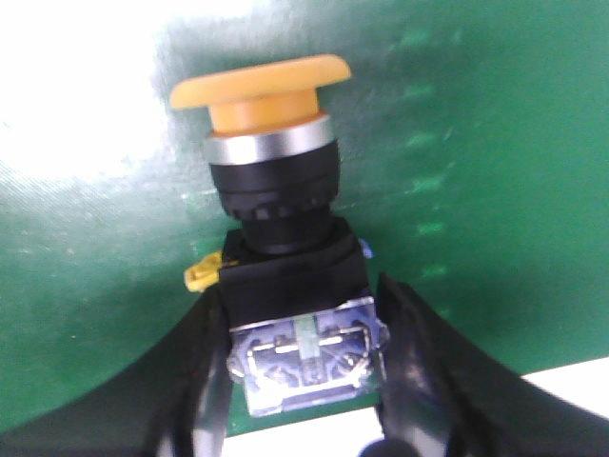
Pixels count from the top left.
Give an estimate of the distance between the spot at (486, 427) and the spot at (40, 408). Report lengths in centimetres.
14.4 cm

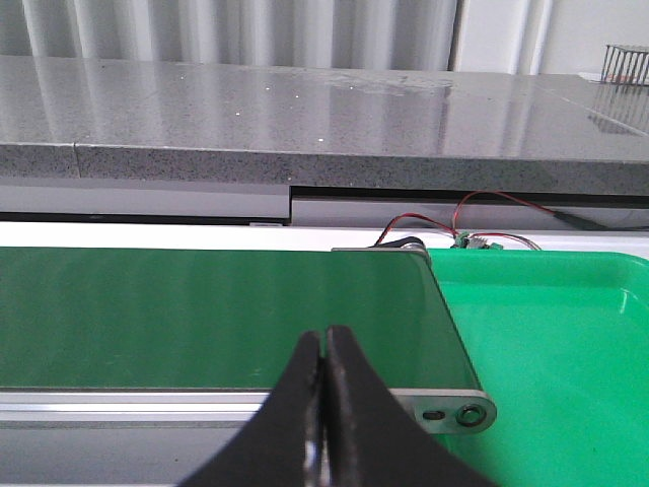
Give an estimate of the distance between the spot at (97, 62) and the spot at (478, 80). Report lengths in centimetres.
75.8 cm

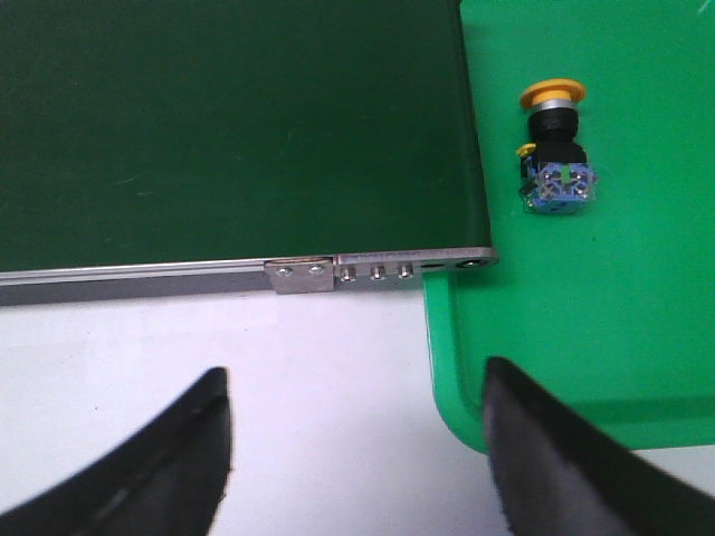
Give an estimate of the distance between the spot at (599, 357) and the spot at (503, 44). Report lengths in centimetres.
21.5 cm

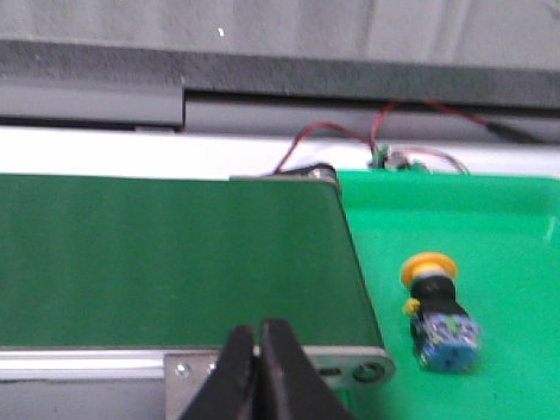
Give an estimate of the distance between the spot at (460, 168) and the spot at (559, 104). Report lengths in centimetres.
12.6 cm

